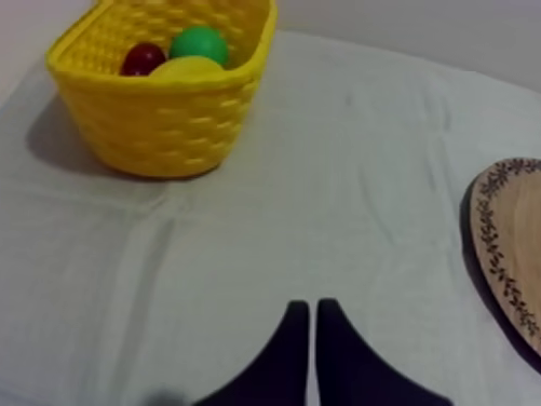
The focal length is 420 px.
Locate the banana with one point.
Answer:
(188, 67)

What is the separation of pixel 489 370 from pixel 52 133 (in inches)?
19.45

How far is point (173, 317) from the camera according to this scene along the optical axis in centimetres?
29.2

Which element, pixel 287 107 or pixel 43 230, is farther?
pixel 287 107

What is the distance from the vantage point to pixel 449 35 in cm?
56.4

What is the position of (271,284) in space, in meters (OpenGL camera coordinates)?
(0.001, -0.062, -0.315)

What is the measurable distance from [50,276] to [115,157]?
122 mm

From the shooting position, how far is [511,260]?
32.7 centimetres

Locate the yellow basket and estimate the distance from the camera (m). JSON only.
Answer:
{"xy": [157, 130], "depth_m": 0.330}

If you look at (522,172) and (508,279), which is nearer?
(508,279)

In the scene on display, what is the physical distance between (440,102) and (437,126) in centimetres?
6.1

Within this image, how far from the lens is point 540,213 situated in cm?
37.0

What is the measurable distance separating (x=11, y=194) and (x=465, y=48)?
25.51 inches

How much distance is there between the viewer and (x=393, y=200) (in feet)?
1.248

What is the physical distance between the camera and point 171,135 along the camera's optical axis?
0.337m

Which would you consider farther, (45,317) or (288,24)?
(288,24)

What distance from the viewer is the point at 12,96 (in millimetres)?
478

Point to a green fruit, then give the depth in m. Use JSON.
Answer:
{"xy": [199, 44], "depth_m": 0.417}

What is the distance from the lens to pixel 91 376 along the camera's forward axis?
255 mm

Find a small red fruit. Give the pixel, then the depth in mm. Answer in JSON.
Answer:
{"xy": [143, 56], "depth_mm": 436}

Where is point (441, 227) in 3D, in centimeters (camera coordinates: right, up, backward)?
(15.5, -2.2, -35.8)
